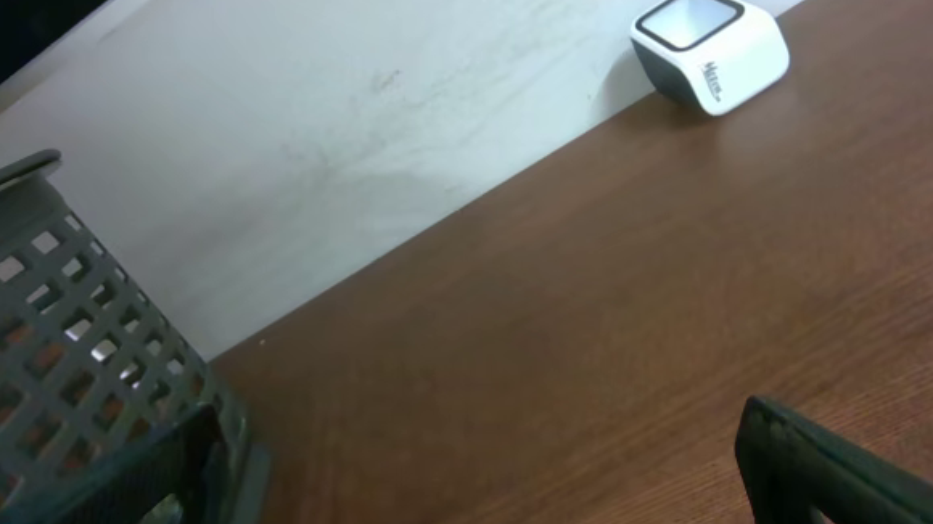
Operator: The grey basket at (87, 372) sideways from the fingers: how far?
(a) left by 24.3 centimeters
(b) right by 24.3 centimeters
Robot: a
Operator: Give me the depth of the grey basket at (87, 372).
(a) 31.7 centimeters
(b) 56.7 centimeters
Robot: a
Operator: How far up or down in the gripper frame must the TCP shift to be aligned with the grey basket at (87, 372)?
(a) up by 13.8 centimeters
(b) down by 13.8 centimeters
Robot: b
